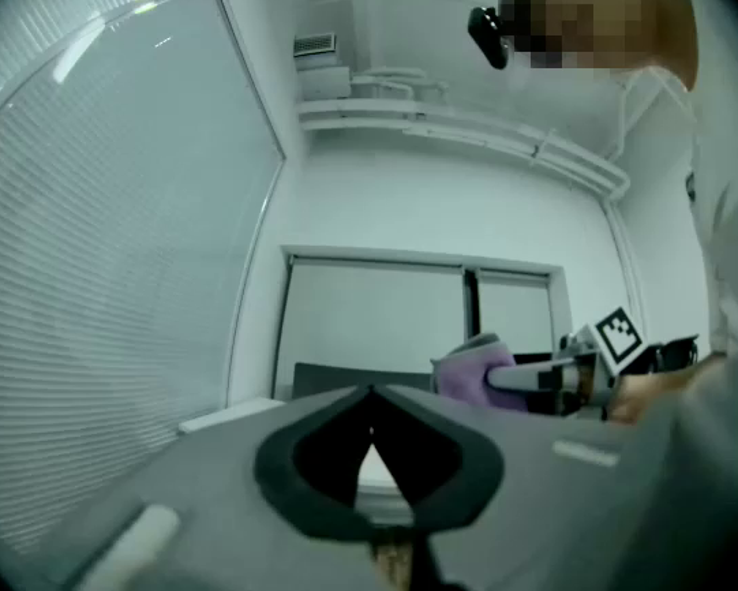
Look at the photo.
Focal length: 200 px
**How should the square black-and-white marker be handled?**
Keep it clean, flat and uncovered.

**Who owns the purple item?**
Can't tell from the photo.

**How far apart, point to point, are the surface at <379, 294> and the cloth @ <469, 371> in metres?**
1.34

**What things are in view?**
Table, purple item, gripper, square marker, window, blinds, pipes, a person.

